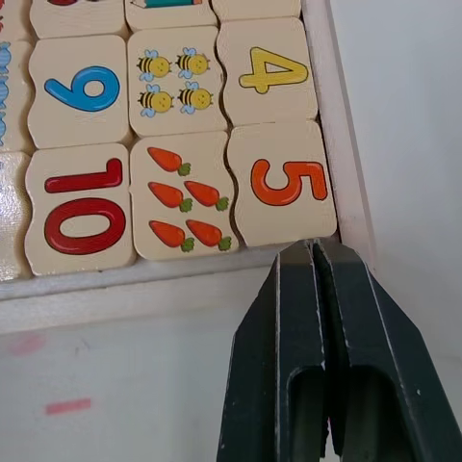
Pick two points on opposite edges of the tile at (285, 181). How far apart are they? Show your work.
Physical size ≈ 2.6 cm
Endpoints: (238, 188), (327, 175)
Apparent size = √((327 - 238)² + (188 - 175)²) = 90 px
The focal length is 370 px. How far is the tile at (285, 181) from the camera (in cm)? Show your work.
Distance from the camera = focal length · physical size / apparent size = 370 · 2.6 / 90 = 10.7 cm
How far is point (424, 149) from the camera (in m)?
0.114
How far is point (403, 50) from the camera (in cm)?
12.0
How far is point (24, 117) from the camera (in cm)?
10.8
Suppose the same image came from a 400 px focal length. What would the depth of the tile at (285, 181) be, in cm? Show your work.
Distance from the camera = focal length · physical size / apparent size = 400 · 2.6 / 90 = 11.6 cm
